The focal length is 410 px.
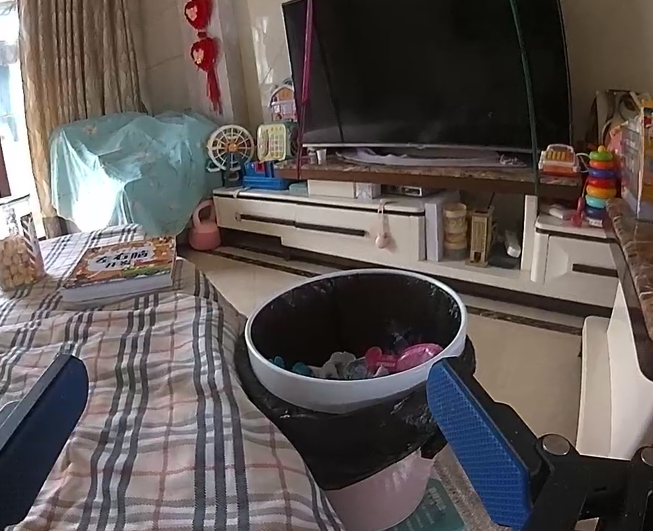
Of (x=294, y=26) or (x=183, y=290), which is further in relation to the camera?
(x=294, y=26)

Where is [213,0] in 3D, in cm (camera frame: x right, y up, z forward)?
(-59.2, 152.0, 191.4)

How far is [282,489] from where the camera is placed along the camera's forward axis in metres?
0.227

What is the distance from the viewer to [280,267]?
184.9 cm

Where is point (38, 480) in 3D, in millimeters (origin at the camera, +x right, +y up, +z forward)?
(-60, -49, 63)

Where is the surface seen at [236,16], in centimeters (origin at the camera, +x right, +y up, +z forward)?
(-47.4, 144.7, 201.7)

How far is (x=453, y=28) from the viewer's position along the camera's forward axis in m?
1.251

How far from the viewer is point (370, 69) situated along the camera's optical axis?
152.3 cm

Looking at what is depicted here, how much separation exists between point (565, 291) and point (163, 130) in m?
2.125

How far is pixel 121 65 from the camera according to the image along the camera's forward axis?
95.75 inches

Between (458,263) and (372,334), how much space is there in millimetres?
1070

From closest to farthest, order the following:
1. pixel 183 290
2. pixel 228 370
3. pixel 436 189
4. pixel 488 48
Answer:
pixel 228 370, pixel 183 290, pixel 488 48, pixel 436 189

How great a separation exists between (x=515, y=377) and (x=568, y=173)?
2.192 feet

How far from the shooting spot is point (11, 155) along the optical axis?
6.753ft

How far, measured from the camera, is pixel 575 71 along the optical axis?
1.205 metres

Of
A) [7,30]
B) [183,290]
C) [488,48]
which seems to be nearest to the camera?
[183,290]

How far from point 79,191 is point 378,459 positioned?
90.42 inches

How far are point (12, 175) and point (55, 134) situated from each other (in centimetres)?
46.9

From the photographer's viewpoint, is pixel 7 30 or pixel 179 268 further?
pixel 7 30

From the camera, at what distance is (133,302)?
46.7cm

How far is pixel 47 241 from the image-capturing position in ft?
2.476

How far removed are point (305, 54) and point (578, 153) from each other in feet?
3.849

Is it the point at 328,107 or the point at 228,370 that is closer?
the point at 228,370
